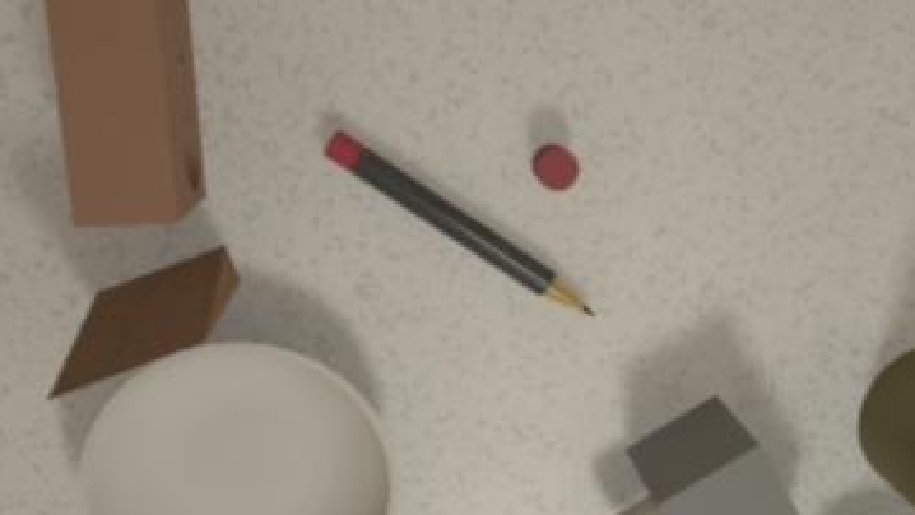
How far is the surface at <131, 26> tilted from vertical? 90°
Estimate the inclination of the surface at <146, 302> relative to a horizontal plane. 79°
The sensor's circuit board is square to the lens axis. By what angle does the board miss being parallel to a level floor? 13°
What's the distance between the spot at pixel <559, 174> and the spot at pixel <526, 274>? 40 mm
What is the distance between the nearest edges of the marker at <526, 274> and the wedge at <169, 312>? 50 mm
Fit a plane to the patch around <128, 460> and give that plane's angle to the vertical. 45°
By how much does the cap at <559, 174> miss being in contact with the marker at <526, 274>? 25 mm
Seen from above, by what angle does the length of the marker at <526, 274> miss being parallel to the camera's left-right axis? 34°
